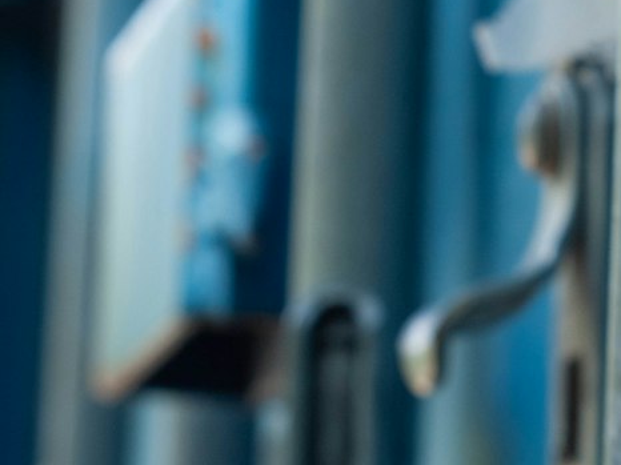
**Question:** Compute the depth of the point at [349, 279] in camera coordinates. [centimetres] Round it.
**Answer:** Roughly 134 cm

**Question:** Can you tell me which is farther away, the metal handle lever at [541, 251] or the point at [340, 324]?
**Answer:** The point at [340, 324]

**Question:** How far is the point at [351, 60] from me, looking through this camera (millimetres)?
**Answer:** Roughly 1361 mm

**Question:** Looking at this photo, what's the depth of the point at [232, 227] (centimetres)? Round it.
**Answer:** Roughly 146 cm

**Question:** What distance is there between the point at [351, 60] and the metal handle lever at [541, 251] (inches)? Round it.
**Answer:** Roughly 10 in

